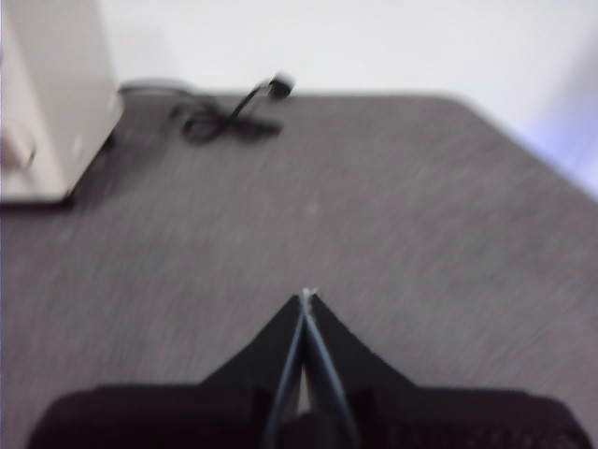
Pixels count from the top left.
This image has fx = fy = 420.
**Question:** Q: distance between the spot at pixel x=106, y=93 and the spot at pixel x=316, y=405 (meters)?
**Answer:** 0.463 meters.

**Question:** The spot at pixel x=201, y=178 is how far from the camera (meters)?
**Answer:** 0.470 meters.

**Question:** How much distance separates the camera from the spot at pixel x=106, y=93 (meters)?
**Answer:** 0.464 meters.

